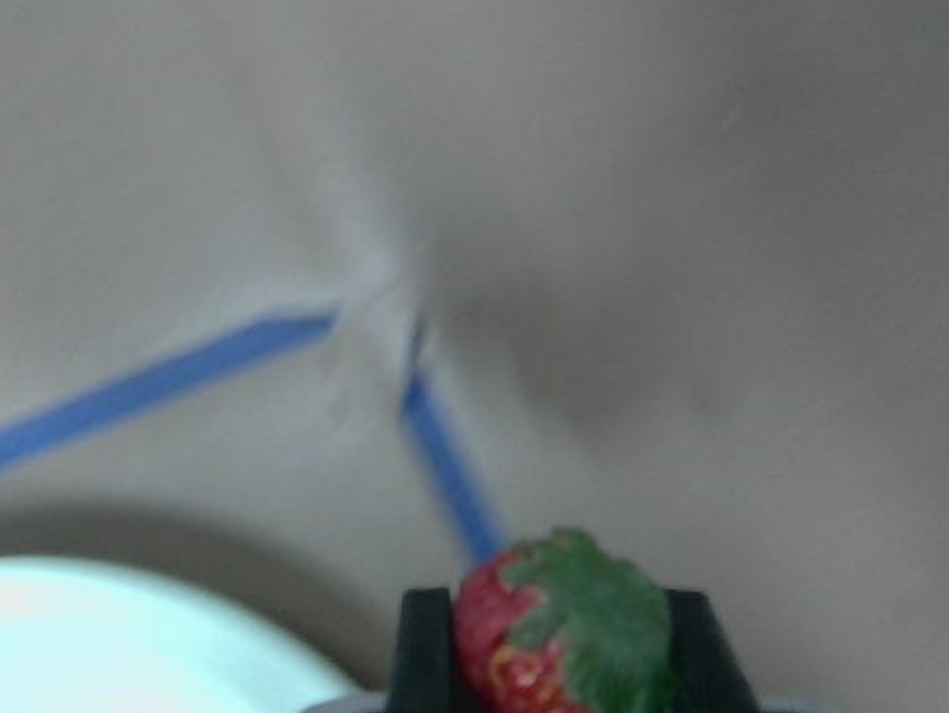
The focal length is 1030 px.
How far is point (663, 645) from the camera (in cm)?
13.7
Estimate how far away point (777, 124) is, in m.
0.23
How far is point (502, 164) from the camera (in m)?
0.23
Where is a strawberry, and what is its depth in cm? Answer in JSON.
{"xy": [559, 621], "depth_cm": 13.5}
